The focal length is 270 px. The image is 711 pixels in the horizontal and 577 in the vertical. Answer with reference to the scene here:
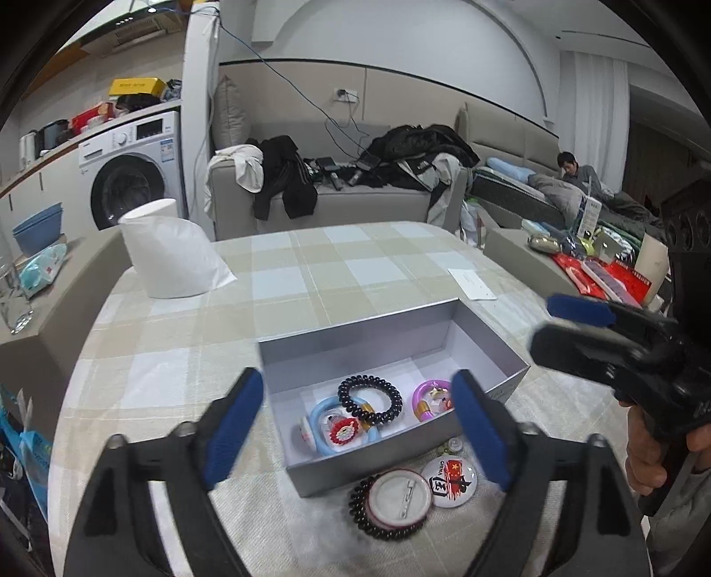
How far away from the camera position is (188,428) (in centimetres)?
6.8

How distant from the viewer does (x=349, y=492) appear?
15.3 cm

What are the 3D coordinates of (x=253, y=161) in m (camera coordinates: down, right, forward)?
(-0.578, -0.416, 0.956)

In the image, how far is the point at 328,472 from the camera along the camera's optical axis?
5.08 inches

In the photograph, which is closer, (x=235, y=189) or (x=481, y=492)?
(x=481, y=492)

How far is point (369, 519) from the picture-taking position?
0.131 meters

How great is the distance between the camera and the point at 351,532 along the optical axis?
12.8cm

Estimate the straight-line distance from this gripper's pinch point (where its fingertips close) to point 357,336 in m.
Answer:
0.083

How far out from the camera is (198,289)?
1.056 ft

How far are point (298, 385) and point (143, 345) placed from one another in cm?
19.3

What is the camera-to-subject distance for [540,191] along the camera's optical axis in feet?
4.750

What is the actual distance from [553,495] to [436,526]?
0.343ft

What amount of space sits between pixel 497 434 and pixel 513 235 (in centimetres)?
52.6

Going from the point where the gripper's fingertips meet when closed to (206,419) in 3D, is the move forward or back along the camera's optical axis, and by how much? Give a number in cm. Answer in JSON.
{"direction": "back", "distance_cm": 5.7}

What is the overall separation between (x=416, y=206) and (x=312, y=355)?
128.8cm

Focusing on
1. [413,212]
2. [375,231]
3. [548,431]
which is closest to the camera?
[548,431]

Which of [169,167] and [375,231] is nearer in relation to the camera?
[375,231]

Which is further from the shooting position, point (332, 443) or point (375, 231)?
point (375, 231)

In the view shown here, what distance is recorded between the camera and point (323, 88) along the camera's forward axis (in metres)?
1.382

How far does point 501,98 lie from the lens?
68.74 inches

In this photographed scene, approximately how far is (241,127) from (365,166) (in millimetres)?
680

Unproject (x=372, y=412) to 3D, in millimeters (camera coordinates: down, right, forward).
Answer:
(81, 13, 192)

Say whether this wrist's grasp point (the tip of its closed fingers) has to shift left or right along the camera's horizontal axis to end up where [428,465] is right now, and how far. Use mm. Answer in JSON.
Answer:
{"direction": "right", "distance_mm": 53}

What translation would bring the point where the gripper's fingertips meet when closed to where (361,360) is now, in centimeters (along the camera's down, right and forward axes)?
(1.5, 0.6, 10.2)

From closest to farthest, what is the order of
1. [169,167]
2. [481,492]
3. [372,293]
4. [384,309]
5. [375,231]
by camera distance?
[481,492] < [384,309] < [372,293] < [375,231] < [169,167]

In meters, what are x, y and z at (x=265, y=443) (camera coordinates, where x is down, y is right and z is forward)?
(0.105, -0.067, 0.178)

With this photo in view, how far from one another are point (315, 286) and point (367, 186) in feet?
3.557
